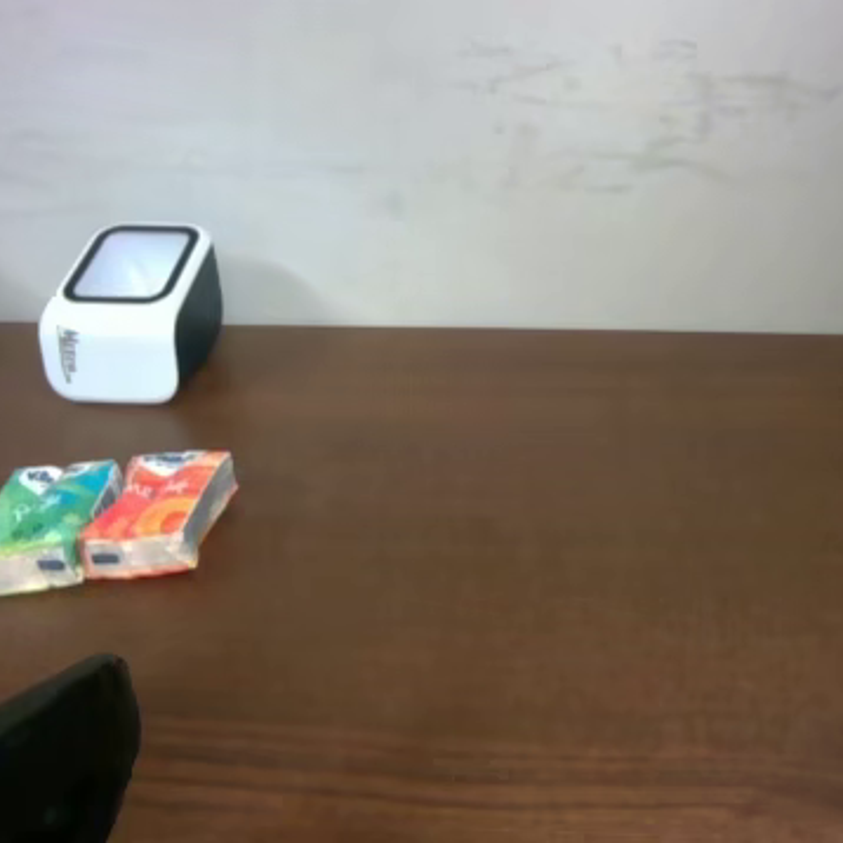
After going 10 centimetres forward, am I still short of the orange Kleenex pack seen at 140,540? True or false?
true
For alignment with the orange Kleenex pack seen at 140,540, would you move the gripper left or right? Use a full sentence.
Measured against the claw, the orange Kleenex pack seen at 140,540 lies left.
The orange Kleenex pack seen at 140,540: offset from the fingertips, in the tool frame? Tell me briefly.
You'd move 16.7 centimetres left, 12.6 centimetres down and 22.1 centimetres forward.
